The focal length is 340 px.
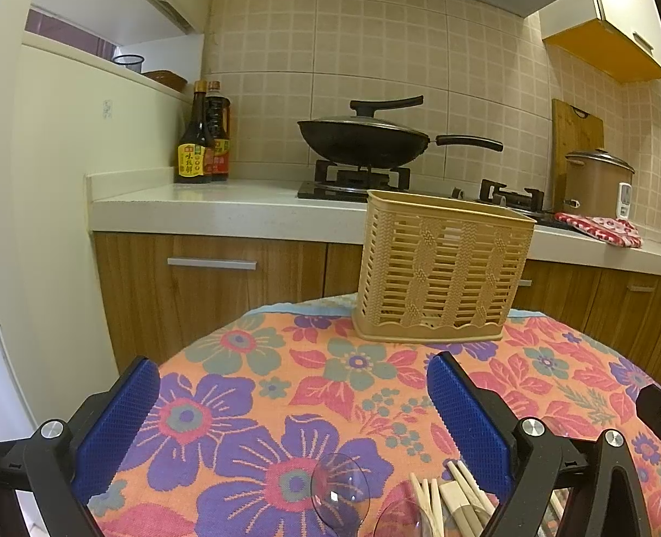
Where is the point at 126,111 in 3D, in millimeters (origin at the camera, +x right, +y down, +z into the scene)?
(-393, -311, 513)

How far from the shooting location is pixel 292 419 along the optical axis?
226mm

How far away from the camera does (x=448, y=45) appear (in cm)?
91.0

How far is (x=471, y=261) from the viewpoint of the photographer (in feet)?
1.050

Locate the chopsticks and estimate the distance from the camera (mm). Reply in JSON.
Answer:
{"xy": [457, 504], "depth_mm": 157}

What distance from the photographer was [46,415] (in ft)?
1.051

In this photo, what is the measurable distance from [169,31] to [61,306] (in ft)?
2.973

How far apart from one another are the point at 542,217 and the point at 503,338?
1.479ft

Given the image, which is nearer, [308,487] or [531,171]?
[308,487]

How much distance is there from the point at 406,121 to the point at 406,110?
37 millimetres

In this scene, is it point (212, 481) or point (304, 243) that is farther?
point (304, 243)

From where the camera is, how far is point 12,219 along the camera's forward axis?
26.7 centimetres

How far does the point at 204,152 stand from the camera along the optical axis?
0.745 meters

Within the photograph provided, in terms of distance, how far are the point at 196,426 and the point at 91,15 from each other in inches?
39.83

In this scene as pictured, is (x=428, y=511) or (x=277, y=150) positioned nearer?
(x=428, y=511)

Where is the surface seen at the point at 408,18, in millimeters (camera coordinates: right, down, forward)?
(290, -836, 876)

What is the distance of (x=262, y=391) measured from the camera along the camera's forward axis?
0.823 ft

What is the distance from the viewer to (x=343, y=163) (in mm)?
742
